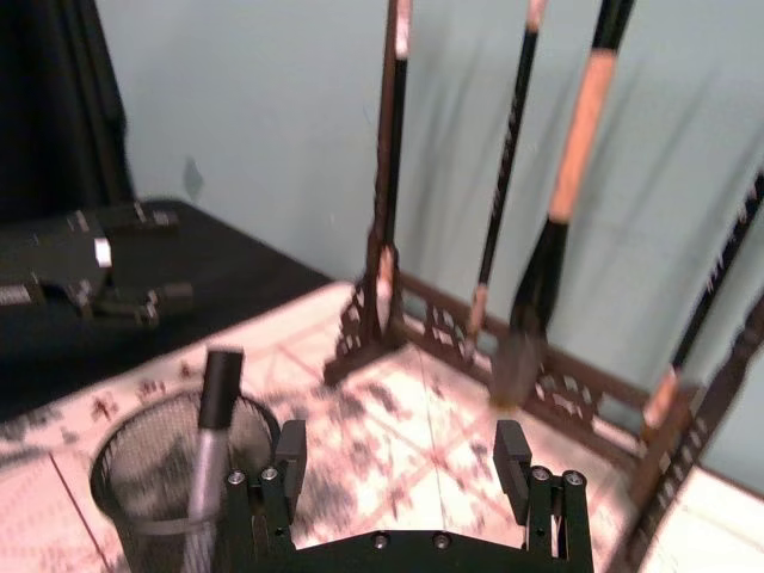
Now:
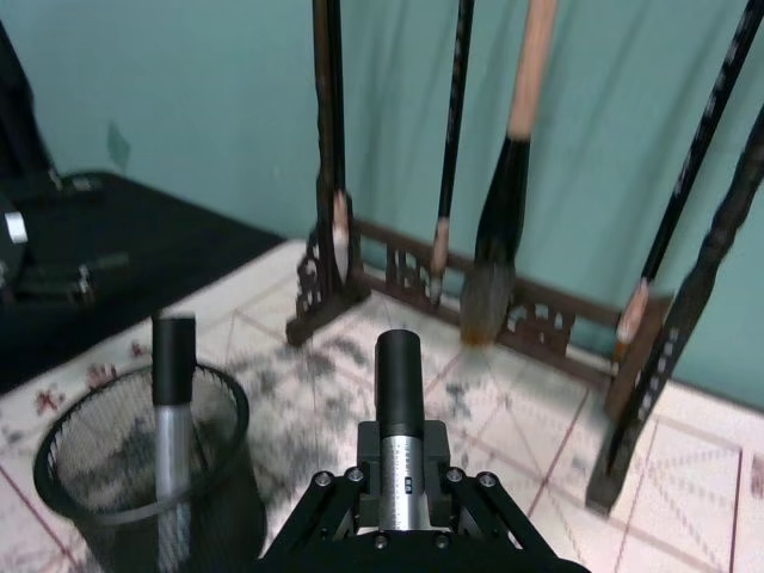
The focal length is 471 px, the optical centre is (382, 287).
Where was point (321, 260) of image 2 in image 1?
[364, 309]
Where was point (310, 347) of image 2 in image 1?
[345, 389]
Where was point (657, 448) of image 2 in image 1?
[679, 539]
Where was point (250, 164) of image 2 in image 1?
[308, 207]
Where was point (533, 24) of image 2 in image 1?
[580, 123]
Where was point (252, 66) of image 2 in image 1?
[322, 121]
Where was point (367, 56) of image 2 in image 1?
[427, 124]
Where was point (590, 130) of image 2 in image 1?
[634, 213]
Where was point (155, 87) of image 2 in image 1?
[233, 131]
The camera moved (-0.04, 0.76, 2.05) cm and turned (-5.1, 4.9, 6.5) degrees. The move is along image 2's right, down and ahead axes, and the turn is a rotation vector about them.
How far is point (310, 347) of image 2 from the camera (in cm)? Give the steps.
In image 1: (345, 389)
Lens distortion: small
With the camera's turn undone = (345, 389) rotated by (5.1, -4.9, -6.5) degrees = (314, 352)
Parallax in y = 352 - 347 = 5 px, too small to triangulate
Depth ≈ 34.9 cm
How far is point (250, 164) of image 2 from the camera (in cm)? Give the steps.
In image 1: (308, 207)
Lens distortion: small
With the camera's turn undone = (308, 207) rotated by (5.1, -4.9, -6.5) degrees = (253, 173)
Parallax in y = 173 - 164 = 9 px, too small to triangulate
Depth ≈ 56.0 cm
